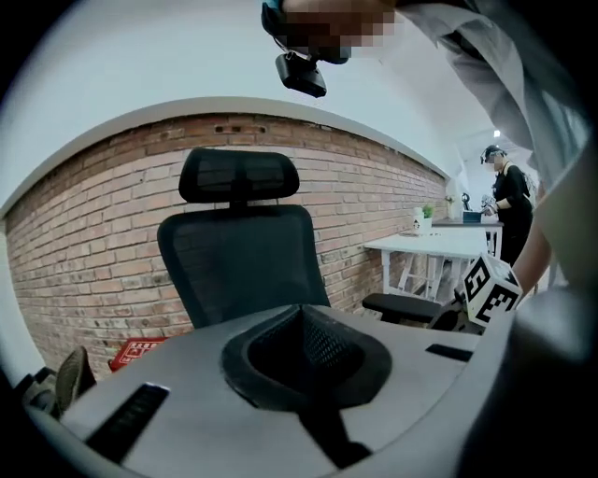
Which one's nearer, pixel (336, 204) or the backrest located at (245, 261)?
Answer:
The backrest located at (245, 261).
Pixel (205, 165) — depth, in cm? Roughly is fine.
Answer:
That's 34 centimeters.
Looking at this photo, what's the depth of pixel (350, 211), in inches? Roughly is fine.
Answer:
I'd say 31 inches.
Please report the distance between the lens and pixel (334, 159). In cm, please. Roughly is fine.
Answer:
Pixel (334, 159) sits about 73 centimeters away.
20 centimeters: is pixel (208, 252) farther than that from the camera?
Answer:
Yes
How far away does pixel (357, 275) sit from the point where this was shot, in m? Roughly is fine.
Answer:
That's 0.84 meters.
